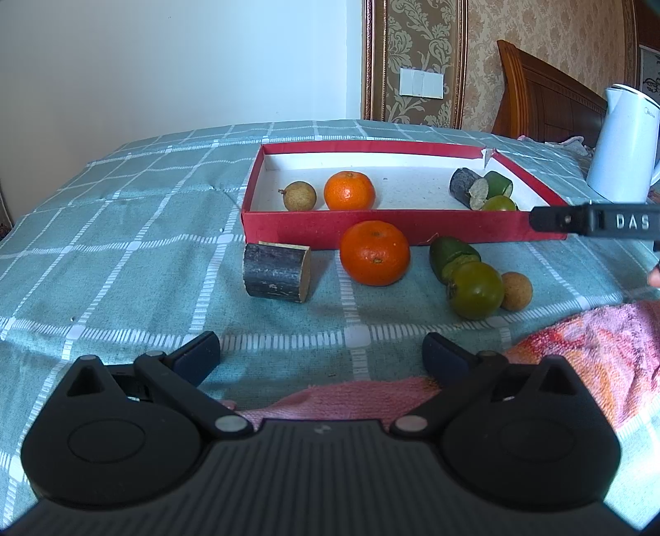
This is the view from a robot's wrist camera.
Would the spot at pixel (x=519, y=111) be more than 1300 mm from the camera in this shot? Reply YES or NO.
NO

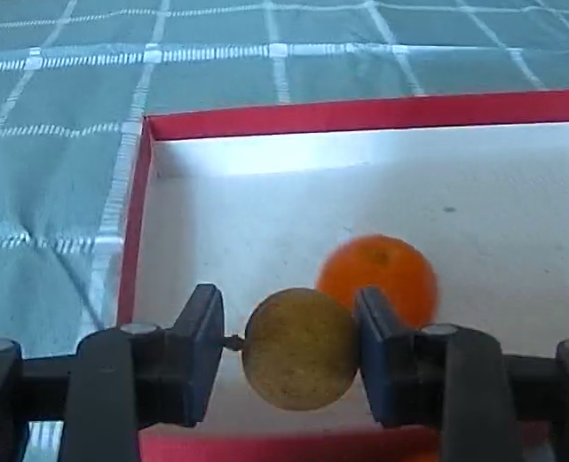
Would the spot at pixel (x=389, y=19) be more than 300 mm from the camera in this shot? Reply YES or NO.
YES

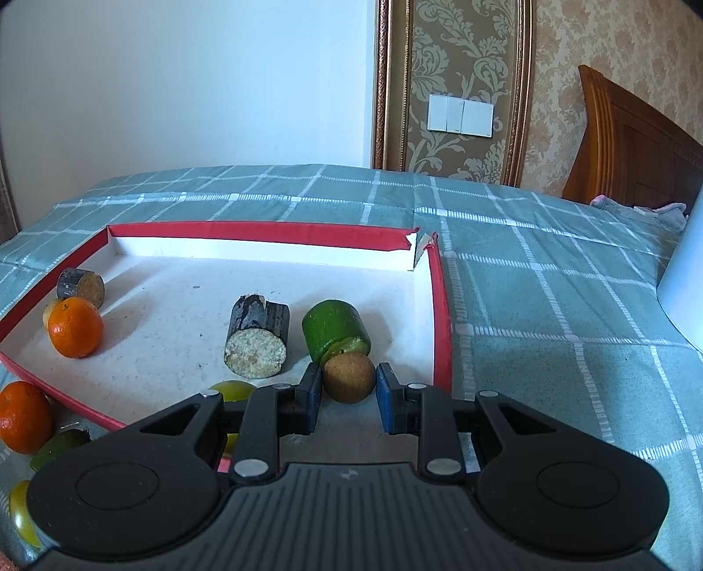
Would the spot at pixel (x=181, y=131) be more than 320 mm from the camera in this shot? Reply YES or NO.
YES

